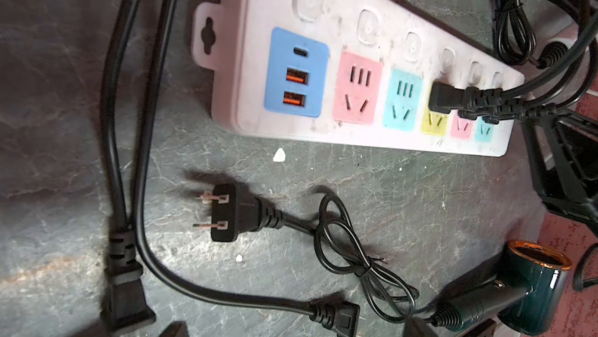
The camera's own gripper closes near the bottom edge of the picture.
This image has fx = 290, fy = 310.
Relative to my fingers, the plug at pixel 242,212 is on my left.
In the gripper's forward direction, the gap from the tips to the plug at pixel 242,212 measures 65 mm.
